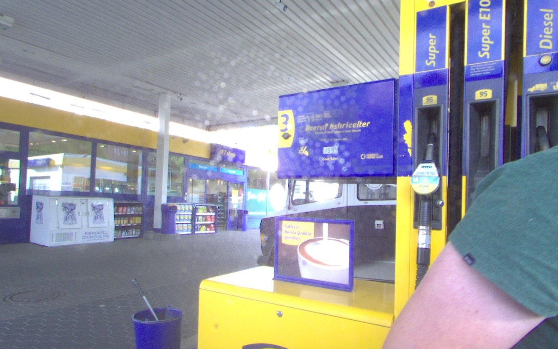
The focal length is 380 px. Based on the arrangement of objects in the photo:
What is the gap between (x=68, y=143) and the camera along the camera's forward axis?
40.5 feet

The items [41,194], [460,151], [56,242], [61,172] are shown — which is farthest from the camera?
[61,172]

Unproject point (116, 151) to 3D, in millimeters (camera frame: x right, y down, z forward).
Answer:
(-6005, -816, 13932)

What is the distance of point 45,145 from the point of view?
13119 mm

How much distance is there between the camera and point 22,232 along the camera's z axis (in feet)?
31.2

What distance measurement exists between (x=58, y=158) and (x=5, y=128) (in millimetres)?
6405

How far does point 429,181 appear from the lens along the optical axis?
3.79 ft

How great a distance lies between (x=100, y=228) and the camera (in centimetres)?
1035

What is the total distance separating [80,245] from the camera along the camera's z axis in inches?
380

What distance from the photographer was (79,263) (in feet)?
25.2

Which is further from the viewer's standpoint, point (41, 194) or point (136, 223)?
point (136, 223)

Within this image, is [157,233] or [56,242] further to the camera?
[157,233]

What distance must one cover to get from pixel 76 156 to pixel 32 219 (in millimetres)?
6901

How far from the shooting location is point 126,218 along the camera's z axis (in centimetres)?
1158

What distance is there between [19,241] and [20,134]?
315cm

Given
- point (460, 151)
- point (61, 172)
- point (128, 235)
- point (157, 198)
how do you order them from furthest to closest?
1. point (61, 172)
2. point (157, 198)
3. point (128, 235)
4. point (460, 151)

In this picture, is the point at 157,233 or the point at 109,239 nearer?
the point at 109,239

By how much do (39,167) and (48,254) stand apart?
330 cm

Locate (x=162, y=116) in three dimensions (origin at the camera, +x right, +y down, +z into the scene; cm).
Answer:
(-388, -182, 1253)

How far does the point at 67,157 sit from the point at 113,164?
87.9 inches

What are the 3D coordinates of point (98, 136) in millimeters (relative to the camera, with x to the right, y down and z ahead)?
(-5385, -1087, 11229)

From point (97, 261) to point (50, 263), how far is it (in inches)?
35.1

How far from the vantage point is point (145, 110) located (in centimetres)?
1474
